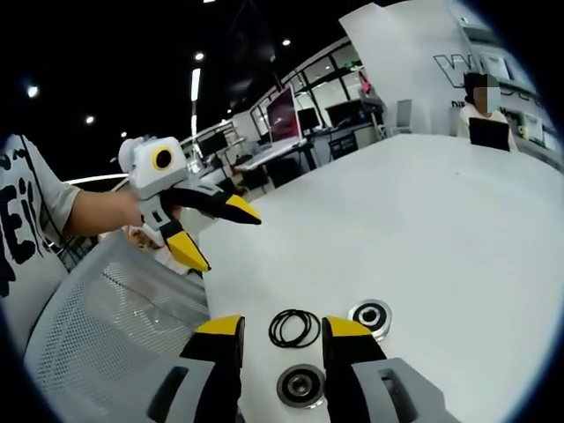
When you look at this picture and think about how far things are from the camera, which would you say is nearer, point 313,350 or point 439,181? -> Point 313,350.
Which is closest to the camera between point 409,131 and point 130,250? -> Point 130,250.
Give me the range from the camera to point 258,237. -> About 0.374 metres.
